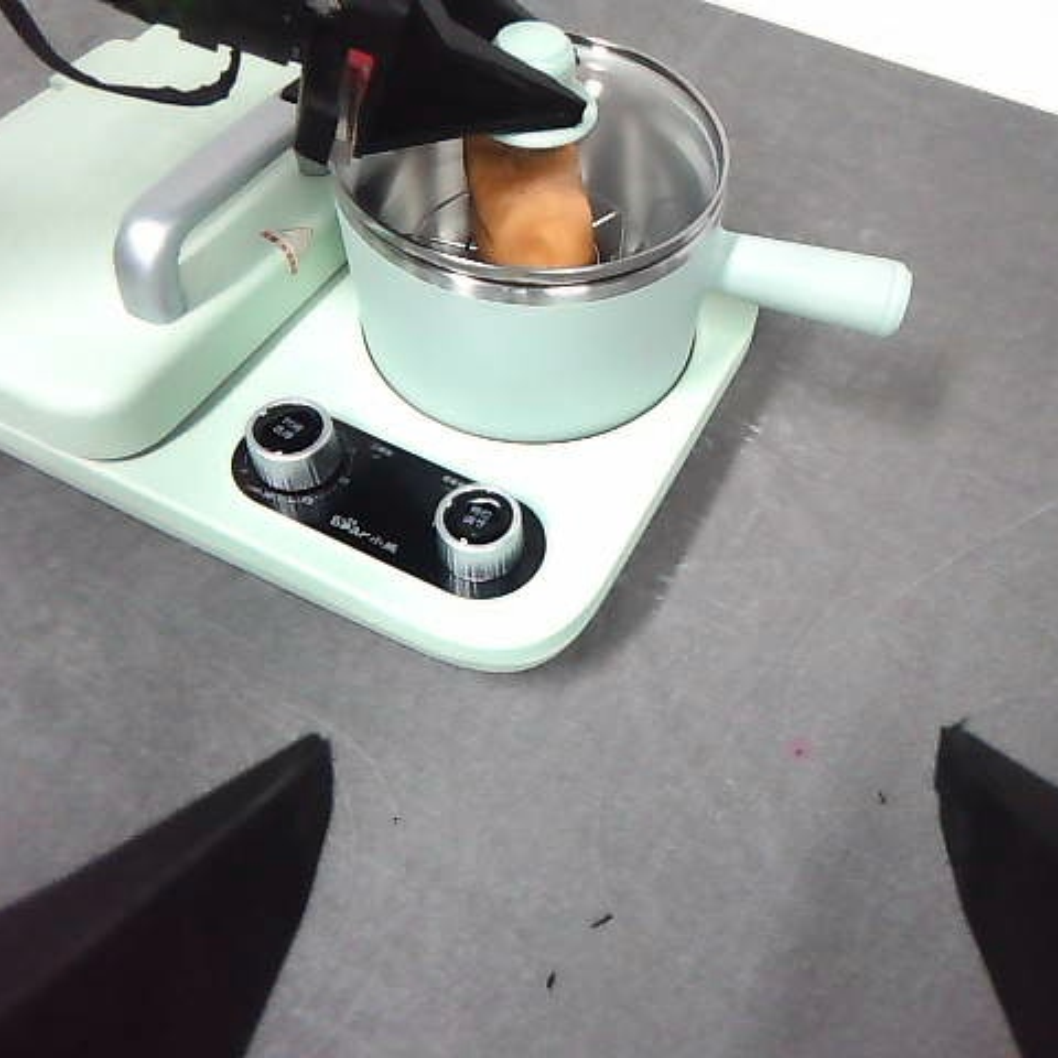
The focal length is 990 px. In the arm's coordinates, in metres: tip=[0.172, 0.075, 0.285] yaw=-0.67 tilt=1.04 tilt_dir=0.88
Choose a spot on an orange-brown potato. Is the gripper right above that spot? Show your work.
Orange-brown potato: at (530, 210)
Going straight down, the gripper lands: below the picture
Offset right in the picture ≈ -0.038 m
Offset up in the picture ≈ 0.288 m
Picture right, in the arm's axes = (cos(yaw), sin(yaw)) = (cos(-0.67), sin(-0.67)) = (0.784, -0.621)
Picture up, in the arm's axes = (-sin(yaw), cos(yaw)) = (0.621, 0.784)
Move = offset right * picture right + offset up * picture up = -0.038 * (0.784, -0.621) + 0.288 * (0.621, 0.784) = (0.149, 0.249) m
New position = tip + move = (0.172, 0.075) + (0.149, 0.249) = (0.321, 0.324) m
Distance to move = sqrt(0.149^2 + 0.249^2) = 0.290 m
Lined up (within 0.02 m)? 0.290 >= 0.02, so no
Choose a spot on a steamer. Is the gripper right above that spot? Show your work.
Steamer: at (530, 353)
Going straight down, the gripper lands: below the picture
Offset right in the picture ≈ -0.036 m
Offset up in the picture ≈ 0.233 m
Picture right, in the arm's axes = (cos(yaw), sin(yaw)) = (cos(-0.67), sin(-0.67)) = (0.784, -0.621)
Picture up, in the arm's axes = (-sin(yaw), cos(yaw)) = (0.621, 0.784)
Move = offset right * picture right + offset up * picture up = -0.036 * (0.784, -0.621) + 0.233 * (0.621, 0.784) = (0.116, 0.205) m
New position = tip + move = (0.172, 0.075) + (0.116, 0.205) = (0.288, 0.280) m
Distance to move = sqrt(0.116^2 + 0.205^2) = 0.236 m
Lined up (within 0.02 m)? 0.236 >= 0.02, so no
